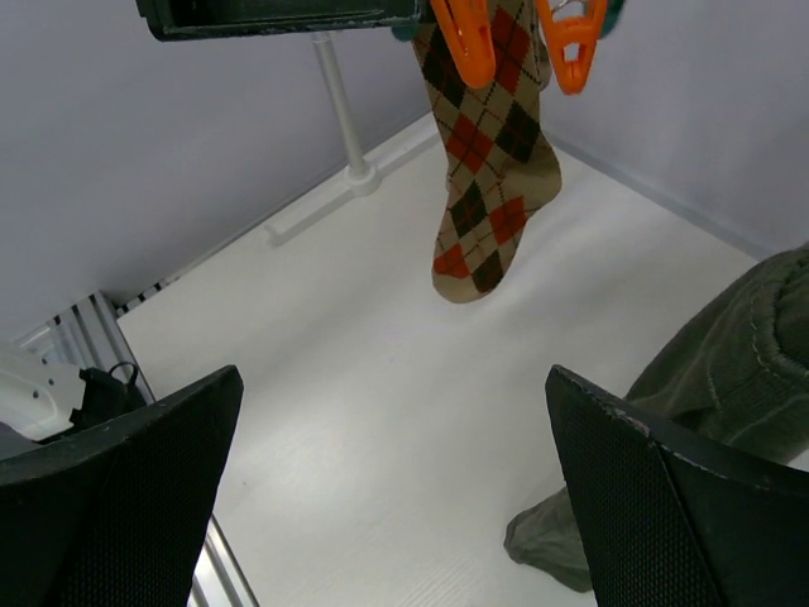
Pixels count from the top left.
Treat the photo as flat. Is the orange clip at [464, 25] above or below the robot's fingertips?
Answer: Above.
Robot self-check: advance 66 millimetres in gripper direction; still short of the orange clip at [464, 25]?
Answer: Yes.
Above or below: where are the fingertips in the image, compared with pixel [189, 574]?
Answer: Above.
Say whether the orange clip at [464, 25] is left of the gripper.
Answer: No.
